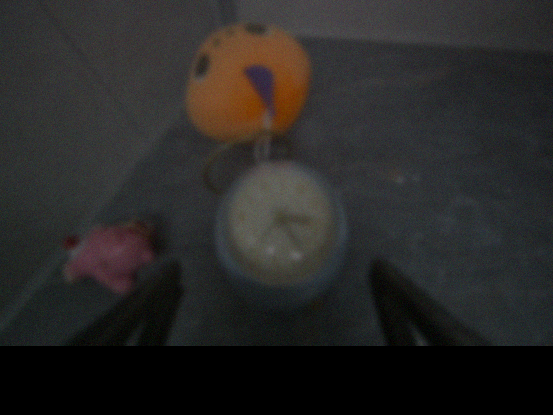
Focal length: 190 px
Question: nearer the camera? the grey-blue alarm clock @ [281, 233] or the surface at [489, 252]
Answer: The grey-blue alarm clock @ [281, 233]

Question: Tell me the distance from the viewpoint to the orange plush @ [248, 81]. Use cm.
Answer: About 14.4 cm

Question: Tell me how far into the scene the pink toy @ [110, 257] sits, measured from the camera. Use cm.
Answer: About 12.9 cm

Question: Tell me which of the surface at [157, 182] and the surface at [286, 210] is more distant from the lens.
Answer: The surface at [157, 182]

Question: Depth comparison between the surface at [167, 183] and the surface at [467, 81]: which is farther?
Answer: The surface at [467, 81]

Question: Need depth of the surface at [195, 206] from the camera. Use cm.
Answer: About 17.9 cm

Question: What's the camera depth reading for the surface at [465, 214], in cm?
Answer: About 15.8 cm

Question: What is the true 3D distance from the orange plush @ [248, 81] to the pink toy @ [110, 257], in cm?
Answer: About 14.8 cm

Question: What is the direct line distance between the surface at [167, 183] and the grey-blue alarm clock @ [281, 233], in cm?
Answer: About 14.1 cm

